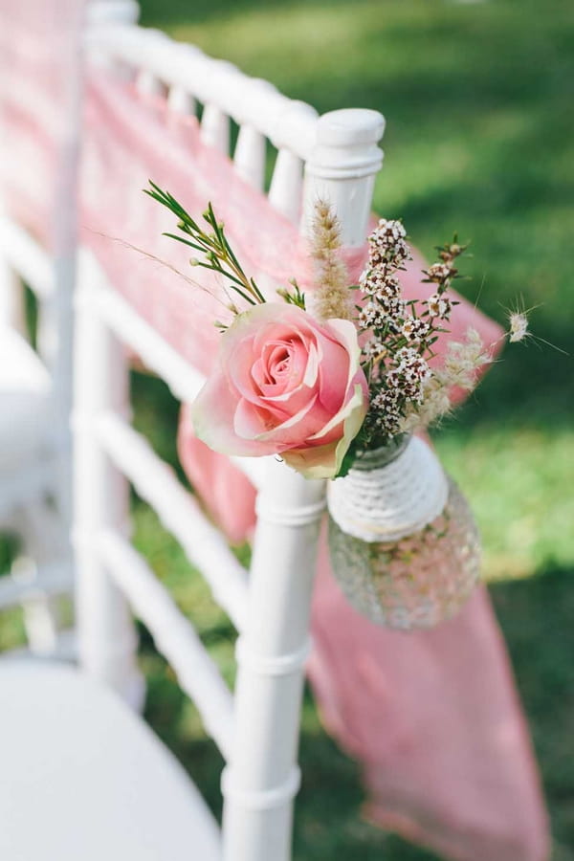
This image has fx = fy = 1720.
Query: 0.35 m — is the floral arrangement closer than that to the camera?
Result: no
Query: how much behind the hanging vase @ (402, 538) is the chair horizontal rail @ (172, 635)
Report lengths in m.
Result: ~0.19 m
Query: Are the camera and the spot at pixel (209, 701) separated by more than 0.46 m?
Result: yes
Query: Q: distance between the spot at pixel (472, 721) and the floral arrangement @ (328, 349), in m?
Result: ~0.66 m
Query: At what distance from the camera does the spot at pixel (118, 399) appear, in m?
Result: ~1.15 m
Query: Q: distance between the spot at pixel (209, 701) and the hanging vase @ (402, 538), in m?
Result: ~0.20 m
